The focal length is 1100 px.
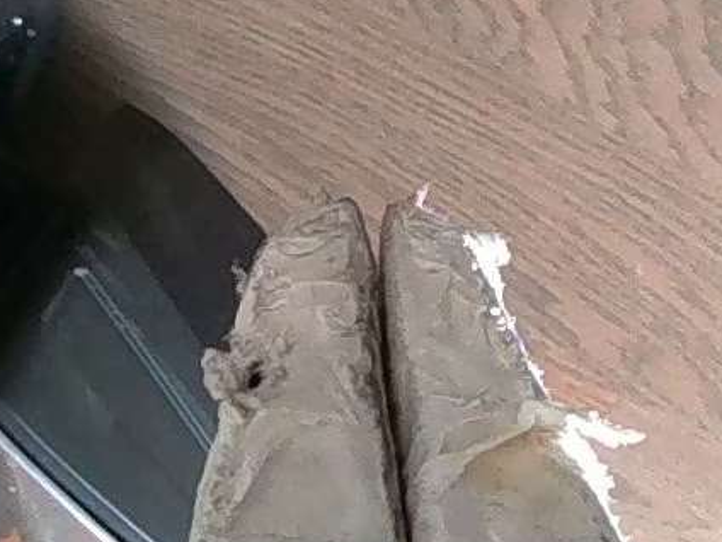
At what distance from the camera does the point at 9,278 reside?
299 millimetres

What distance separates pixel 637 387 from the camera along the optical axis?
1.858 feet

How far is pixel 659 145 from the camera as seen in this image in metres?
0.468

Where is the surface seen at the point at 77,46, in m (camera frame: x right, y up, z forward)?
(-0.136, 0.106, 0.516)

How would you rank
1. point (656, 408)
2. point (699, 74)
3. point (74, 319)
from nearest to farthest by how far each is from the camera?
point (74, 319), point (699, 74), point (656, 408)

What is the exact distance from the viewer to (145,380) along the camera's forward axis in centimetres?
32.8

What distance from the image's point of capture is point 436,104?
483mm

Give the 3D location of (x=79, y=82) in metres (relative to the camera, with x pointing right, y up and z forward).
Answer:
(-0.139, 0.092, 0.529)

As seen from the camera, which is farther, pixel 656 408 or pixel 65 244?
pixel 656 408

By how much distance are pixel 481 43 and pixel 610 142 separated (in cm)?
7.0

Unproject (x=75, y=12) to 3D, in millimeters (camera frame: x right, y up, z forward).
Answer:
(-133, 119, 502)

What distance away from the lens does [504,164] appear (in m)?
0.495

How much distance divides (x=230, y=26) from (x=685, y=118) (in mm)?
196

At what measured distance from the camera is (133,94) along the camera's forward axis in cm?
52.6

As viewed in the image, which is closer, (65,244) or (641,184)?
(65,244)

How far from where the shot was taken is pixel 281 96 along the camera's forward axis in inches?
19.78

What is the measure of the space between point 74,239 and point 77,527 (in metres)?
0.083

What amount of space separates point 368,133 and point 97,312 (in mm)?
220

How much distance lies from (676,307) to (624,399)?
0.072 m

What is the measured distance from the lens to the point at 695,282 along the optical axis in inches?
20.12

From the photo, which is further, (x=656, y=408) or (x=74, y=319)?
(x=656, y=408)

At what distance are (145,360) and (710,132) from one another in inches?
10.08

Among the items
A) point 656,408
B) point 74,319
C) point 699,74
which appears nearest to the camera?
point 74,319
